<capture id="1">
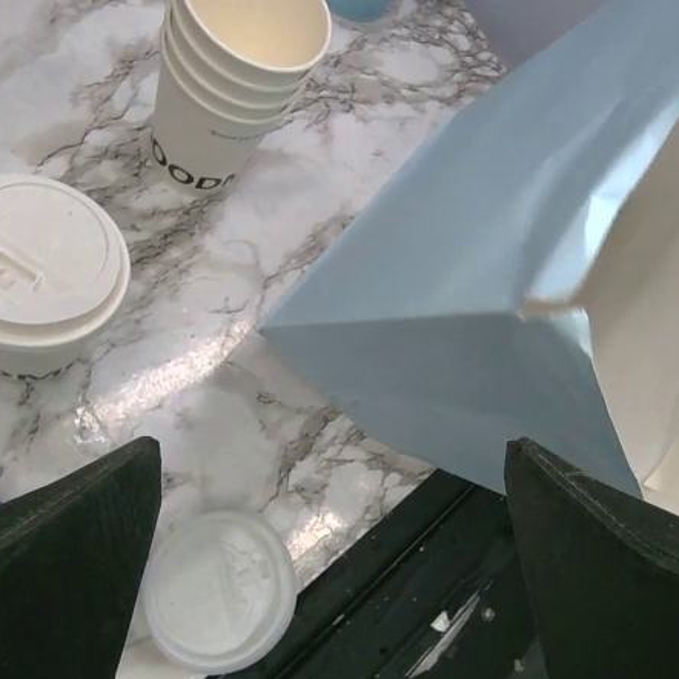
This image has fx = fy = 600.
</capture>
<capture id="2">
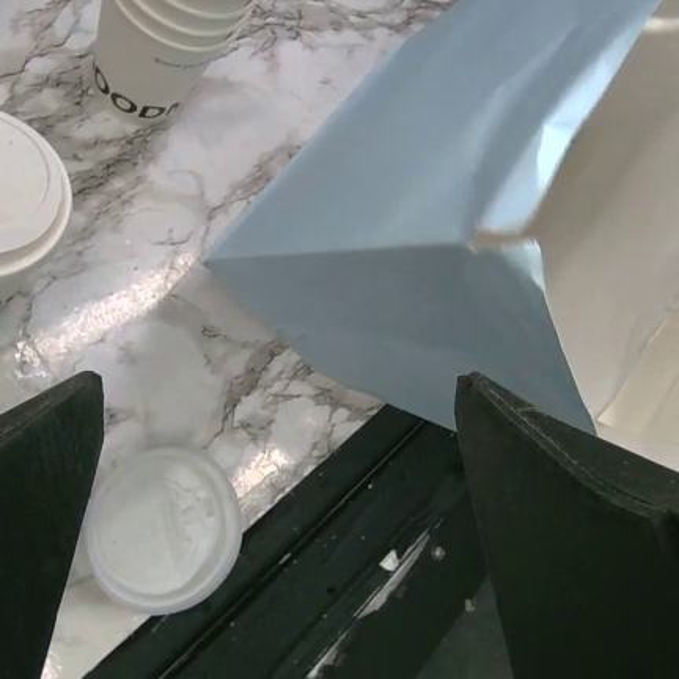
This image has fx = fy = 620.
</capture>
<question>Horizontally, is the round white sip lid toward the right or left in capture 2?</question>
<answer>left</answer>
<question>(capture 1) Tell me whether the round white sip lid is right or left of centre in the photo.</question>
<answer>left</answer>
